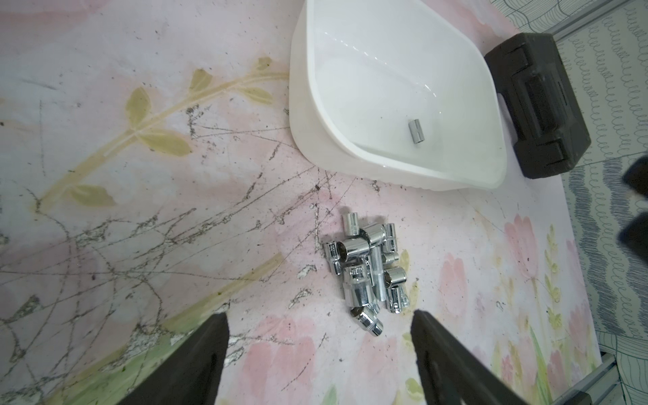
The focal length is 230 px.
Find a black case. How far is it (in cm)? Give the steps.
Pixel: (525, 63)
Edges: (515, 35), (561, 172)
Apparent span = sqrt((561 - 515)^2 + (172 - 35)^2) = 145 px
Real span ≈ 22.3 cm
Depth = focal length * real span / apparent span = 230 * 22.3 / 145 = 35.4 cm
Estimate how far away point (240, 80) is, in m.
0.183
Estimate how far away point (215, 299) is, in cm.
14.8
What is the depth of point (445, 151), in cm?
29.7
